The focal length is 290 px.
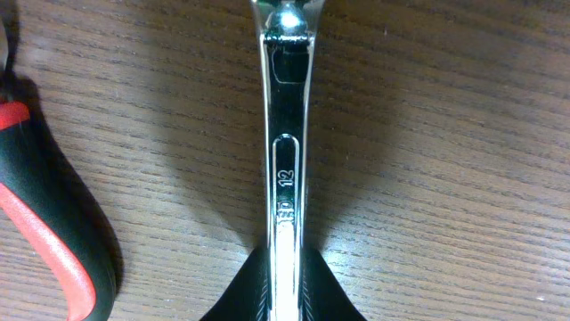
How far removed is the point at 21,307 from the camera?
0.113 m

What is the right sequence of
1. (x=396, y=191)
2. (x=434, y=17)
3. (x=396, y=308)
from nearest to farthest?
(x=434, y=17) → (x=396, y=191) → (x=396, y=308)

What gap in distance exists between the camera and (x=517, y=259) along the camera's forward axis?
0.306 feet

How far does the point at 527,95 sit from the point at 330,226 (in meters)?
0.060

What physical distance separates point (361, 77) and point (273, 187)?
3.6 cm

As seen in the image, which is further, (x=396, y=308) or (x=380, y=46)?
(x=396, y=308)

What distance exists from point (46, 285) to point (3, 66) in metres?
0.083

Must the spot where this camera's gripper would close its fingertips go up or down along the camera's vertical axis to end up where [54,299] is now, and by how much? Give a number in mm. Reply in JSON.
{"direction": "down", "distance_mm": 20}

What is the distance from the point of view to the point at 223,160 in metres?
0.078

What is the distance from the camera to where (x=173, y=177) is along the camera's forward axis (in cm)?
8.1

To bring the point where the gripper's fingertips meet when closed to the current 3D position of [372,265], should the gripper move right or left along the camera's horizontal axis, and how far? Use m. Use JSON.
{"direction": "right", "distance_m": 0.030}

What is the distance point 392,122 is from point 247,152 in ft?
0.123

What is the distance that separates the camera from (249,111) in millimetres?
71

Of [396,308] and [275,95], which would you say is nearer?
[275,95]

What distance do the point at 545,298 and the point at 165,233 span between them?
0.134 metres

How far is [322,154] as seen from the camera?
0.076 m

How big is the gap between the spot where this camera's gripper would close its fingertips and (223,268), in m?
0.021

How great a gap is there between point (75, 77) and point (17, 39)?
0.013 m

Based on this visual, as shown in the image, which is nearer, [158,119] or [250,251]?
[158,119]

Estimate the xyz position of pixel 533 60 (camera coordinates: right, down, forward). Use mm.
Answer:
(55, -22, 63)

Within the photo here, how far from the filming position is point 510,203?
83mm

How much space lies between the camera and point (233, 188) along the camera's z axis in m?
0.083

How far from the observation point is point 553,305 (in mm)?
104

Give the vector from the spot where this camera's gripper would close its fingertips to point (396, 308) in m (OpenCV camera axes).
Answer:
(0.042, 0.022, 0.012)

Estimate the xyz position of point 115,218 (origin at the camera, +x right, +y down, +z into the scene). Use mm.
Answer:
(-53, 18, 89)

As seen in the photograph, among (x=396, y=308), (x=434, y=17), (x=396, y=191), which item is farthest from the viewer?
(x=396, y=308)

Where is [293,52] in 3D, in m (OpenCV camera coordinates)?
(0.001, -0.023, 0.062)
